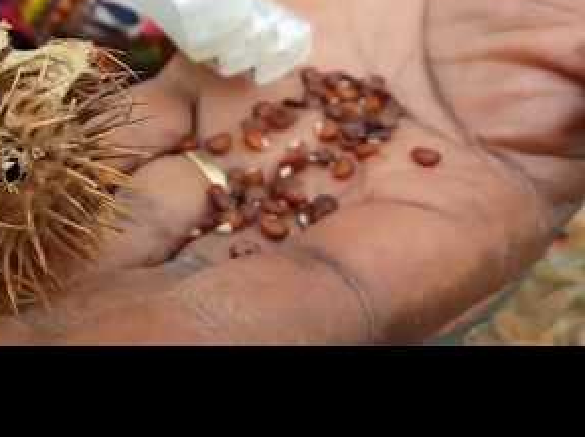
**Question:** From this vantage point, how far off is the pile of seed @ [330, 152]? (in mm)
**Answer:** 322

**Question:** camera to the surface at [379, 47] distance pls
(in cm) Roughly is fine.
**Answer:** 35

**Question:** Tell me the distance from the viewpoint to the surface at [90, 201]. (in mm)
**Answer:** 262

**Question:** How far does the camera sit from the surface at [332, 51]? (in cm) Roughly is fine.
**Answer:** 34

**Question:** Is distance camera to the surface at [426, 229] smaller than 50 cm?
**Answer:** yes

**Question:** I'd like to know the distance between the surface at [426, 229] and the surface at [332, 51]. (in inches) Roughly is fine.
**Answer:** 2

